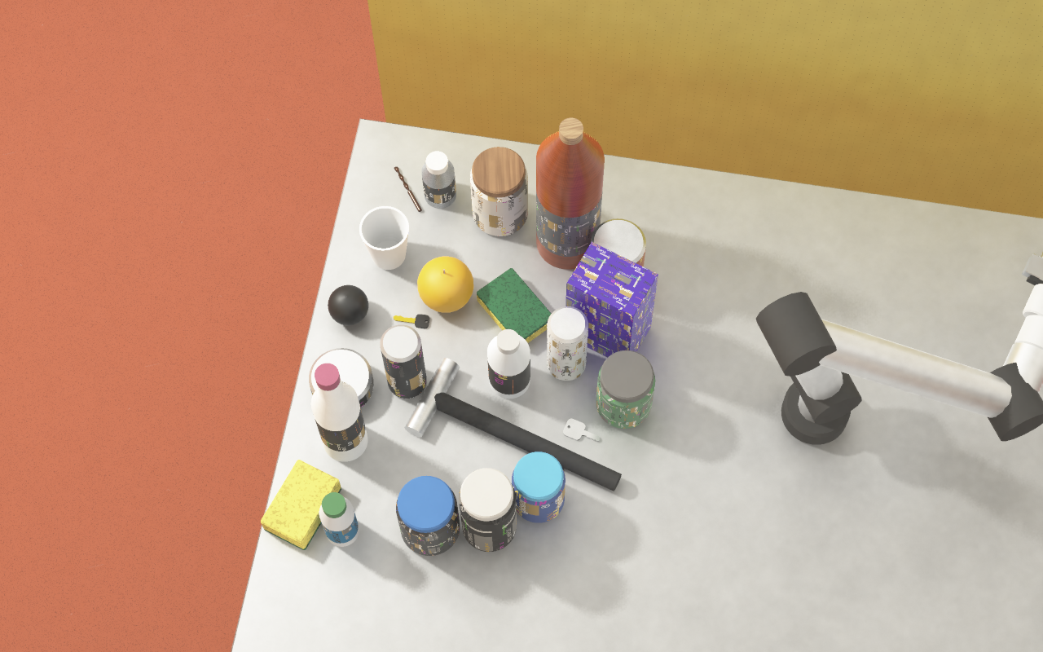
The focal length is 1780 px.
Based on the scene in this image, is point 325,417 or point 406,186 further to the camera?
point 406,186

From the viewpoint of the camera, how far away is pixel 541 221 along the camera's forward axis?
7.836 ft

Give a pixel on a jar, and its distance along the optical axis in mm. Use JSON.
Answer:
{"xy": [428, 516], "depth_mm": 2221}

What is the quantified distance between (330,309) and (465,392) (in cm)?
21.5

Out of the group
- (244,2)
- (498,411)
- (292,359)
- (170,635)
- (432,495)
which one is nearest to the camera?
(432,495)

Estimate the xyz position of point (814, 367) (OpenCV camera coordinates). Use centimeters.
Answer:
(34.3, 4.9, 208.4)

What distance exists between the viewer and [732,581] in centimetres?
229.4

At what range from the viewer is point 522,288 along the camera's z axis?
243.7 centimetres

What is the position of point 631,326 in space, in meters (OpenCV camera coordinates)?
(0.141, 0.001, 2.293)

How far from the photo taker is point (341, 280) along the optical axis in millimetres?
2474

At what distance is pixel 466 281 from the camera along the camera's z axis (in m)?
2.407

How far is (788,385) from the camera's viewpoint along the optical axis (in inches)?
94.67

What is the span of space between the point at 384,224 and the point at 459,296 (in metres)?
0.157

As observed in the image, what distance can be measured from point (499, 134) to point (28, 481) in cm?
103.2

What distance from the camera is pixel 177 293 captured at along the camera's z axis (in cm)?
323.1

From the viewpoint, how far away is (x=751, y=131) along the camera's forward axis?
2.700m

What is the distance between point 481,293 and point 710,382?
334 mm

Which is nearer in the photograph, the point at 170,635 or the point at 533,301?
the point at 533,301
